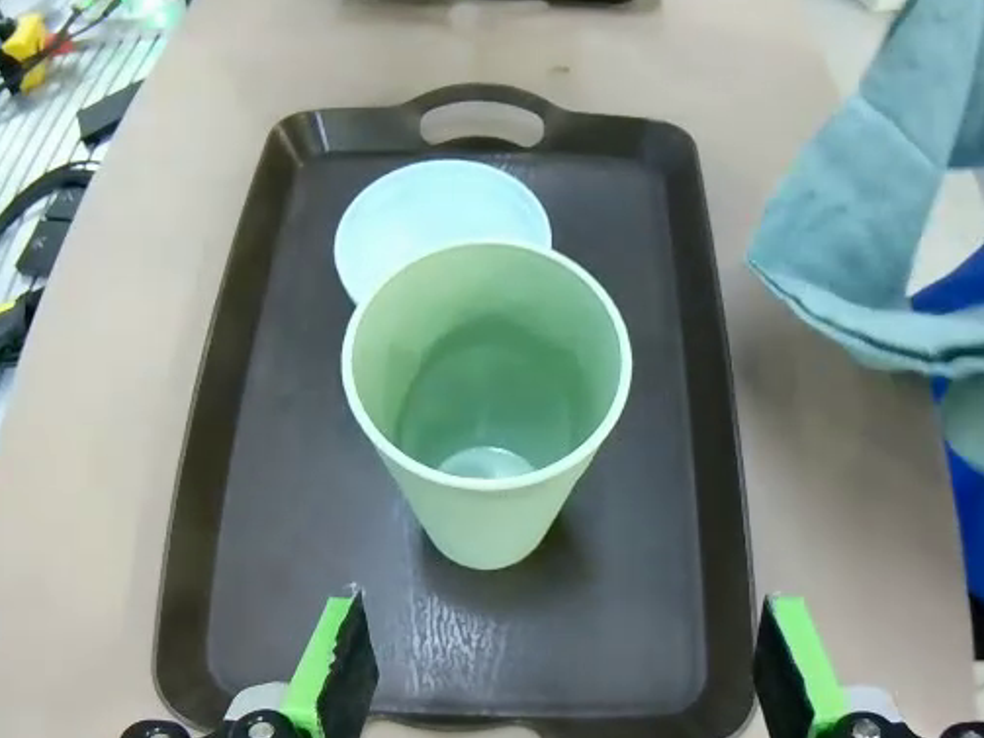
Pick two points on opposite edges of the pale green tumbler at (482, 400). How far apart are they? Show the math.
True size: about 8.4 cm
Opposite edges: (384, 461), (619, 317)
Apparent size = sqrt((619 - 384)^2 + (461 - 317)^2) = 276 px
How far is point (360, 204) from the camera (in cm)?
36.7
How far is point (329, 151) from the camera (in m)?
0.453
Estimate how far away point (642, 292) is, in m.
0.420
